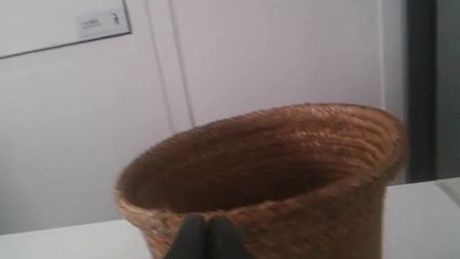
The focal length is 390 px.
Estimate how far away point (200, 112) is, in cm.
117.9
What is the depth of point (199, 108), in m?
1.18
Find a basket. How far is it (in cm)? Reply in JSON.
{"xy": [297, 175], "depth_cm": 47.6}
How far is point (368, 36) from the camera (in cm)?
108.2
